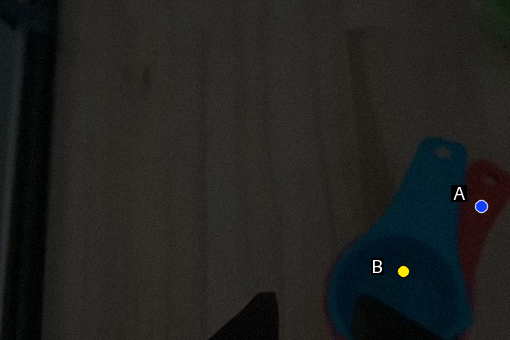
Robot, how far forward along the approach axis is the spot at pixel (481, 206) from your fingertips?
approximately 16.6 cm
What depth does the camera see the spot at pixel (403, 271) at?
approximately 28.0 cm
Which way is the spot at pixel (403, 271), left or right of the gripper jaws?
right
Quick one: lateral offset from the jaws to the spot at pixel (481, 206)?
right 10.5 cm
